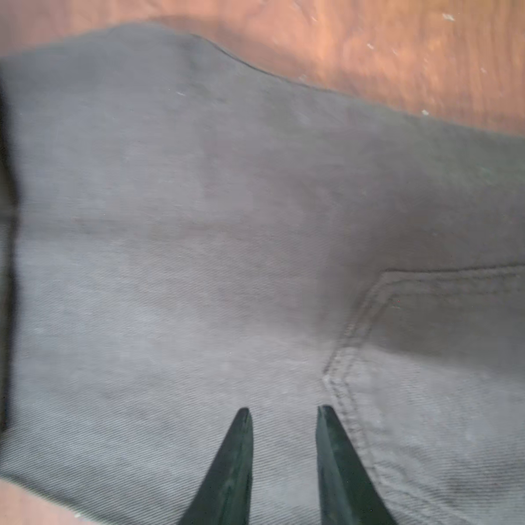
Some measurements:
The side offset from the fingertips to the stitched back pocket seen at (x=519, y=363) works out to 11.1cm right.
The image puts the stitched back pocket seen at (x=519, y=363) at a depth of 13.9cm.
